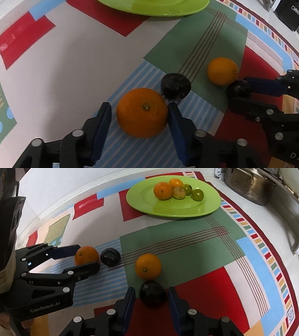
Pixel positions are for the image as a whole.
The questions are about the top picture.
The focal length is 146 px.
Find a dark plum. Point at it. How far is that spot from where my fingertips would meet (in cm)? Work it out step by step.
Where the fingertips would meet: pixel (138, 106), depth ≈ 13.1 cm
Dark plum: pixel (175, 86), depth ≈ 12.1 cm
Forward = object depth - fingertip depth = 12.1 - 13.1 = -1.0 cm
Right of the fingertips ≈ 3.2 cm
Down from the fingertips ≈ -2.0 cm
Distance = sqrt(forward^2 + right^2 + down^2) = sqrt((-1.0)^2 + 3.2^2 + (-2.0)^2) = 3.9 cm
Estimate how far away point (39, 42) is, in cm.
17.3
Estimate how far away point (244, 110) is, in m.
0.11
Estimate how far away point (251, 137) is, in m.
0.11
